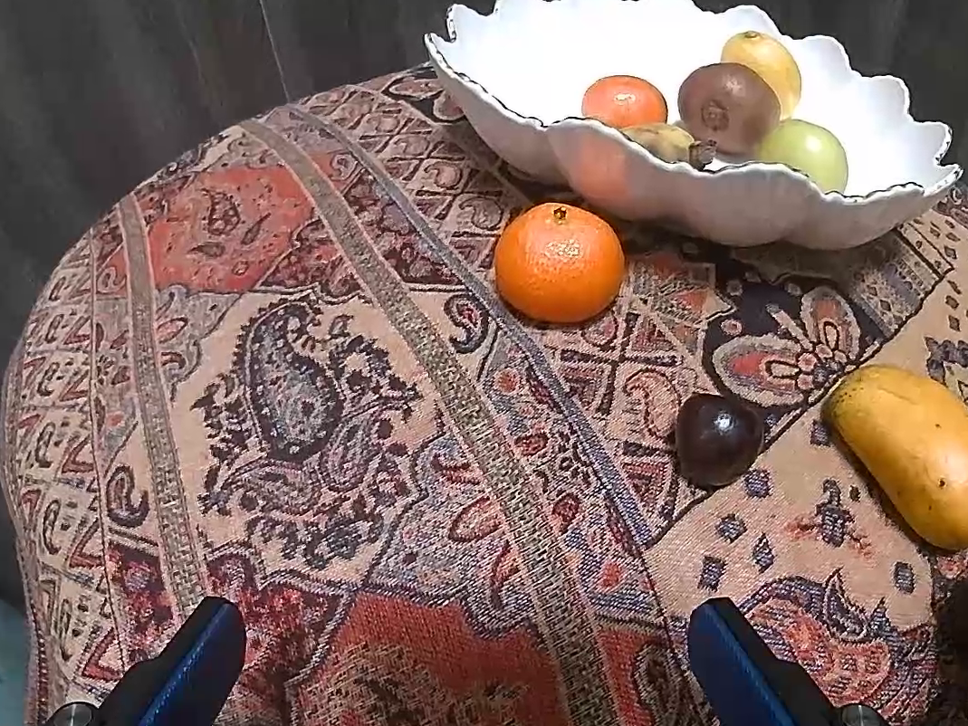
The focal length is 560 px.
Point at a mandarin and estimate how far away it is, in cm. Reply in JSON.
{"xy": [560, 263], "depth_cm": 18.0}
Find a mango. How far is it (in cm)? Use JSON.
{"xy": [919, 453], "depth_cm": 13.0}
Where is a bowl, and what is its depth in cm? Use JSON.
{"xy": [763, 212], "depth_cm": 16.5}
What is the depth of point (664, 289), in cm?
21.0
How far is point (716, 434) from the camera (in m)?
0.151
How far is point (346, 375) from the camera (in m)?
0.195
